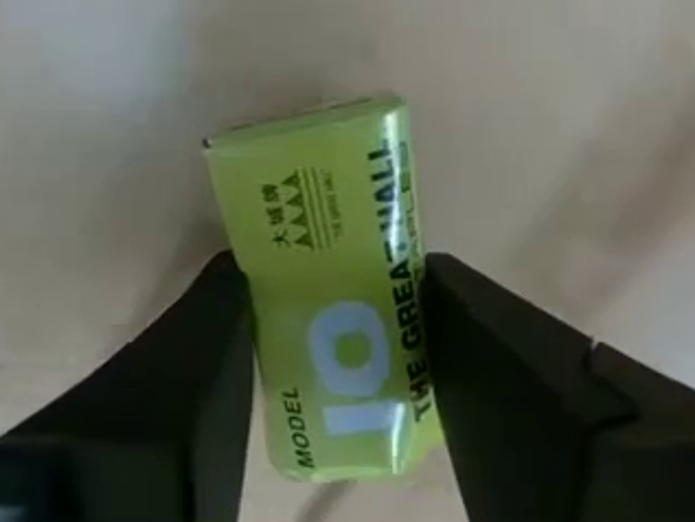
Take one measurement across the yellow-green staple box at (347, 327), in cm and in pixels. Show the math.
Physical size ≈ 5.3 cm
Edges: (303, 117), (378, 475)
Size in pixels = √((378 − 303)² + (475 − 117)²) = 366 px
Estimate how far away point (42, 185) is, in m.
0.112
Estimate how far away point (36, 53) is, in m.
0.108
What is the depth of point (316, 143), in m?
0.093
